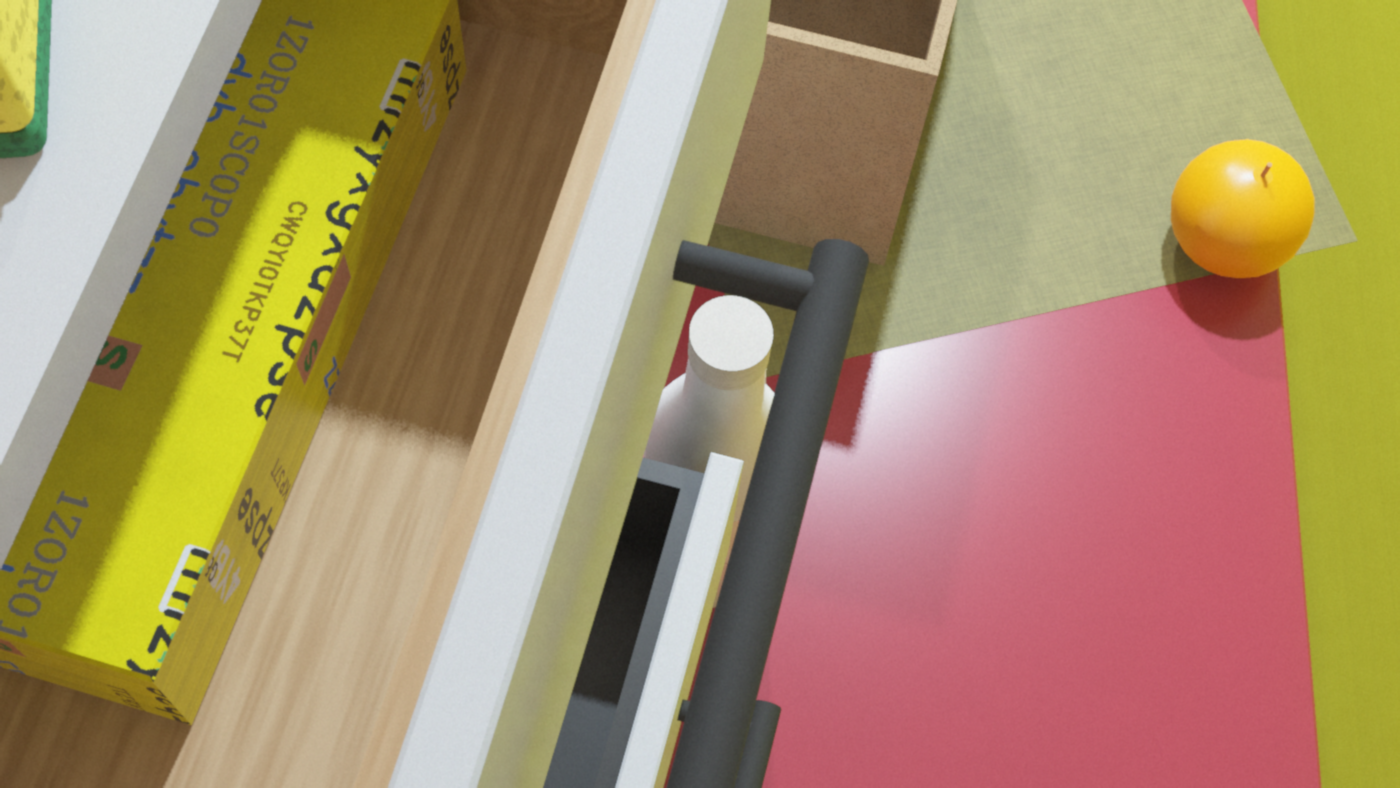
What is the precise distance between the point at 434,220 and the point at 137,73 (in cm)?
11.8

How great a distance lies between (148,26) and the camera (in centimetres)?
28.0

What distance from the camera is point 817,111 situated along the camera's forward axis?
0.81 metres

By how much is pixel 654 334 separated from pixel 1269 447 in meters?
0.62

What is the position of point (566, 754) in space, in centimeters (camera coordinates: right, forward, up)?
(-5.1, 67.3, -13.8)

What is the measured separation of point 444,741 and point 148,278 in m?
0.14

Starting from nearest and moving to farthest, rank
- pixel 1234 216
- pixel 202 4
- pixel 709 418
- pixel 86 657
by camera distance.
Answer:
pixel 202 4 → pixel 86 657 → pixel 709 418 → pixel 1234 216

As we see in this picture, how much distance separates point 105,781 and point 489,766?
116 millimetres

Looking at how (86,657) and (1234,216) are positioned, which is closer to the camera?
(86,657)

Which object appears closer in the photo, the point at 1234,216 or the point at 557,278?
the point at 557,278

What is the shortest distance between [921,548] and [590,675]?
224mm

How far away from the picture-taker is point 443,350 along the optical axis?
37.7cm

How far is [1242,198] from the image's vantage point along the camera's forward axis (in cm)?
86.6

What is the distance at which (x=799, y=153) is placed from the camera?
0.84 m

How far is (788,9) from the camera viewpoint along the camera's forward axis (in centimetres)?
97.4

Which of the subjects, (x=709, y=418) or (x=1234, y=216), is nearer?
(x=709, y=418)

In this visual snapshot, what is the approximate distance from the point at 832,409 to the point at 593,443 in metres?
0.60

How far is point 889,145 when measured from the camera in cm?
81.5

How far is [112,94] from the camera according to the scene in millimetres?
275

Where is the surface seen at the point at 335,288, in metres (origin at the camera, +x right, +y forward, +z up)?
(-0.073, 0.354, 0.021)

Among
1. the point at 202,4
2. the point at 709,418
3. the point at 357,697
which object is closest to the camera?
the point at 202,4

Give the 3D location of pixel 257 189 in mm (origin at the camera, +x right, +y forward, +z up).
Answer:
(-89, 354, 41)

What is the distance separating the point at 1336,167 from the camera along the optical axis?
59.28 inches
